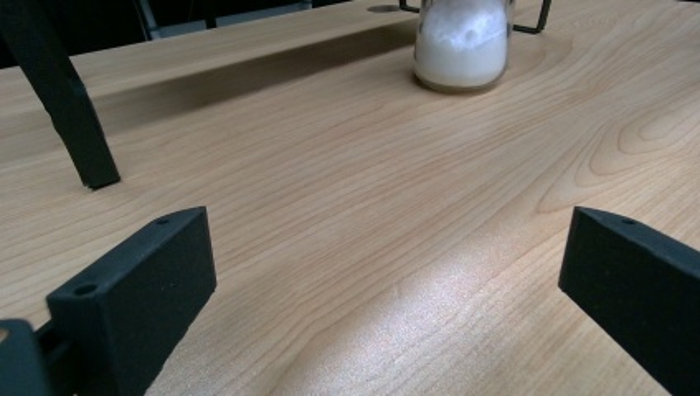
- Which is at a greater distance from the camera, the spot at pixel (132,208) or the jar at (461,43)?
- The jar at (461,43)
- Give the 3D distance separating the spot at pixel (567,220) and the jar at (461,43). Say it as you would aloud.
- Twenty centimetres
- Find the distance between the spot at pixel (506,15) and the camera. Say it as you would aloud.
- Thirty-four centimetres
